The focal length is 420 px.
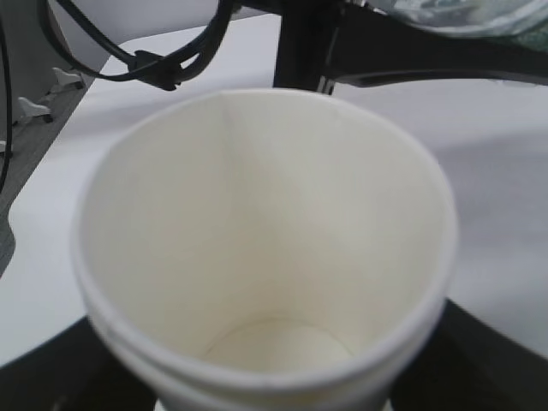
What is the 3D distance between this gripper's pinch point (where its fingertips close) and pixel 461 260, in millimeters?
117

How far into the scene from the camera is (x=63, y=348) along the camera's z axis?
0.243 ft

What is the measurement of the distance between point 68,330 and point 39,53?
2637mm

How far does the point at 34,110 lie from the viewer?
2.18 metres

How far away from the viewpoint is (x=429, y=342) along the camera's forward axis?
0.08m

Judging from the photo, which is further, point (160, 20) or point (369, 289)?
point (160, 20)

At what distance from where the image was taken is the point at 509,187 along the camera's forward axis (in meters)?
0.24

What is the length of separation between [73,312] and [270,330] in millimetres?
121

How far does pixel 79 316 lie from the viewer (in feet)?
0.69

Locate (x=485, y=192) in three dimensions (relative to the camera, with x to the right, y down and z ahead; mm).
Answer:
(117, 1, 236)

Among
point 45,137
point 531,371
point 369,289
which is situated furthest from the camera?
point 45,137

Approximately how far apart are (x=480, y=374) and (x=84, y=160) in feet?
1.15

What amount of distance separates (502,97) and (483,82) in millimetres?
32

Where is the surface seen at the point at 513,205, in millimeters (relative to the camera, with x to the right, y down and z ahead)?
(125, 8, 224)

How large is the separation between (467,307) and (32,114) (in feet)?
8.05

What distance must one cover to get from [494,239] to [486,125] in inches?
4.69

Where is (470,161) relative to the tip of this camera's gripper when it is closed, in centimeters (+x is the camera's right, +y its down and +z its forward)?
(12.2, -4.3, 14.2)

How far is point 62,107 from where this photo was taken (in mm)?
2298

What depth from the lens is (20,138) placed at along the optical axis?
2048mm

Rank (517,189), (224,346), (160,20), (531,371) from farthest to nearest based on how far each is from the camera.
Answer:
(160,20) > (517,189) > (224,346) > (531,371)

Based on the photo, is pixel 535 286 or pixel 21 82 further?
pixel 21 82

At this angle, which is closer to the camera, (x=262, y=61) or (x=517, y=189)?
(x=517, y=189)

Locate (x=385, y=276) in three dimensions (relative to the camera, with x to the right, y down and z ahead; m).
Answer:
(0.026, 0.021, 0.102)

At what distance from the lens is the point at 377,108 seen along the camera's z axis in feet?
1.13

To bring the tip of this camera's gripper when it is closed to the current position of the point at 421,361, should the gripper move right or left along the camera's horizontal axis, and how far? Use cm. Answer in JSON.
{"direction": "right", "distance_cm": 2.9}

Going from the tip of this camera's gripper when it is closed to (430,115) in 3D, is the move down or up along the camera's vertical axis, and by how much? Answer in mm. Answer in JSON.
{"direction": "up", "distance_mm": 82}

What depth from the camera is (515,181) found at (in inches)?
9.48
